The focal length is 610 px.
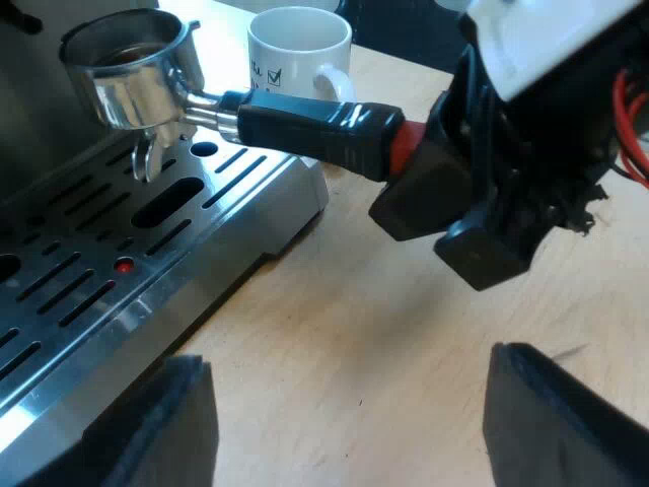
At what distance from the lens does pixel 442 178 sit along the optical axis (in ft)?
0.735

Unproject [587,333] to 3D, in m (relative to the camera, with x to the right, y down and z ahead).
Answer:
(0.162, 0.047, 0.394)

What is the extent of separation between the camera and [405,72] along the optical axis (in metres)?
0.637

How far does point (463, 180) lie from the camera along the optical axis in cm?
22.0

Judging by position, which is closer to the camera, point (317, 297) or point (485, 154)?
point (485, 154)

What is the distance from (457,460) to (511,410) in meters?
0.239

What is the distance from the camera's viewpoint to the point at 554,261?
441 millimetres

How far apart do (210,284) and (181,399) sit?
26.3cm

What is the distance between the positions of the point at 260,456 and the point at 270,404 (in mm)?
31

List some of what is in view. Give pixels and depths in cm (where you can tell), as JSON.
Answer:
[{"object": "wooden table", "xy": [386, 335], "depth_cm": 38.5}, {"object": "white mug", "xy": [299, 51]}]

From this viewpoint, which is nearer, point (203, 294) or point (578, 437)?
point (578, 437)

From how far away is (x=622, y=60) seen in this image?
178mm

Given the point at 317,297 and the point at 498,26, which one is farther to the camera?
the point at 317,297

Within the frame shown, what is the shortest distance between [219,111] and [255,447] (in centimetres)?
17.3

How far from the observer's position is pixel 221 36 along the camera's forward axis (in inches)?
26.69

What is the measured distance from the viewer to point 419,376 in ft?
1.192

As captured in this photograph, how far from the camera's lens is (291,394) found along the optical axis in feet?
1.148

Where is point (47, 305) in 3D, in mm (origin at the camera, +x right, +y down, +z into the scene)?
(-145, 24, 316)
